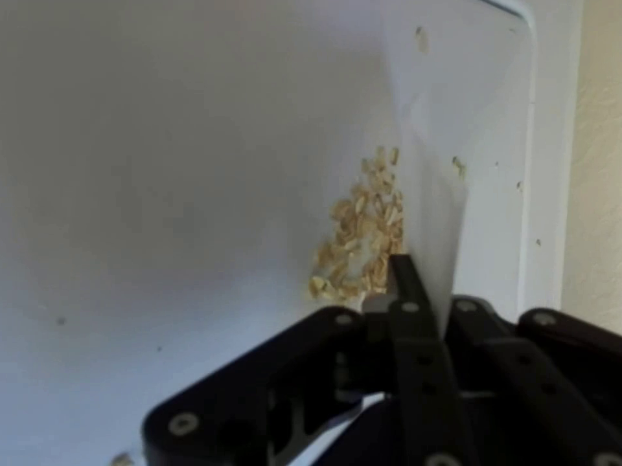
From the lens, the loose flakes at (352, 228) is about 17.8 cm away.
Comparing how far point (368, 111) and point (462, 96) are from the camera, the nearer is point (368, 111).
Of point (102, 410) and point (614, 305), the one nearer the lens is point (102, 410).
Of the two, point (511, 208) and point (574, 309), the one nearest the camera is point (511, 208).
